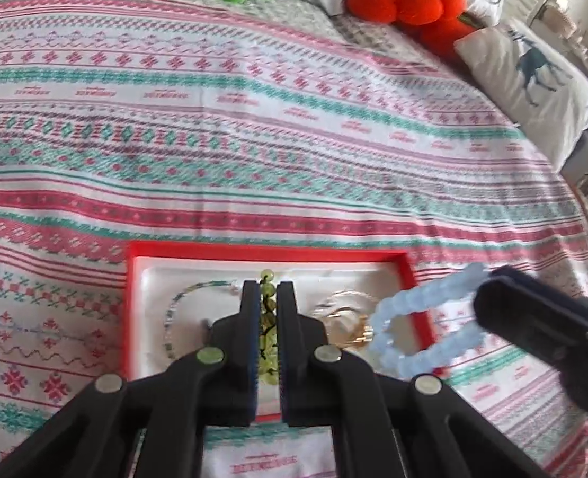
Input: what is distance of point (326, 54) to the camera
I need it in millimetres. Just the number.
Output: 374
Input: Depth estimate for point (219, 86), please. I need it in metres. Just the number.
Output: 0.292
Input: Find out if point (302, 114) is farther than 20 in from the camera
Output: no
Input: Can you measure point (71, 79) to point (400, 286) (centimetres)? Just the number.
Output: 34.7
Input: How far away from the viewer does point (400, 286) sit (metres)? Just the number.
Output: 0.220
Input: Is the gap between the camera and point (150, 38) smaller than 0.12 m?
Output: no
